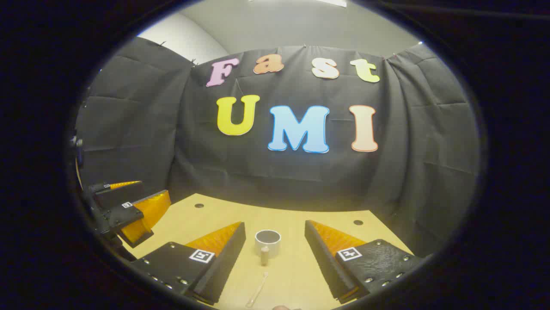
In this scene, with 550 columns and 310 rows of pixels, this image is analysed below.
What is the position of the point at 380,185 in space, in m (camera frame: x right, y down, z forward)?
(0.653, 0.192, 0.676)

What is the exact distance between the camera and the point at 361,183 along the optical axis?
0.723m

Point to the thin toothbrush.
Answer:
[258, 291]

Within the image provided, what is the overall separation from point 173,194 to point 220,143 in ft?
1.976

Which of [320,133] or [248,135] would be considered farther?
[248,135]

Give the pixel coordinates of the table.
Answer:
(296, 267)

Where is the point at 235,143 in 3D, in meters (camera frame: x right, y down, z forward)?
(-0.276, -0.120, 0.916)

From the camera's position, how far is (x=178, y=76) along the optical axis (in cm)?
85.5

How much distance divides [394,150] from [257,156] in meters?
0.906

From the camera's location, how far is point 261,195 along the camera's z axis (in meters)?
0.874

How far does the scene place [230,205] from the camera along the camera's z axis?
0.718 metres

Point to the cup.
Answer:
(267, 241)

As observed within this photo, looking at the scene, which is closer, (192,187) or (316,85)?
(316,85)

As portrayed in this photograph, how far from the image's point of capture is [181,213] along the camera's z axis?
1.709ft

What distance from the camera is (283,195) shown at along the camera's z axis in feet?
2.763

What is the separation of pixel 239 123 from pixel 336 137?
2.102 ft

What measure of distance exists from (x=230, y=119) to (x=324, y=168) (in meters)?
0.731

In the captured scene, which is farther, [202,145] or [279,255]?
[202,145]

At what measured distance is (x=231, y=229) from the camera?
11.9 centimetres

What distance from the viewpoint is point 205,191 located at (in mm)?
928
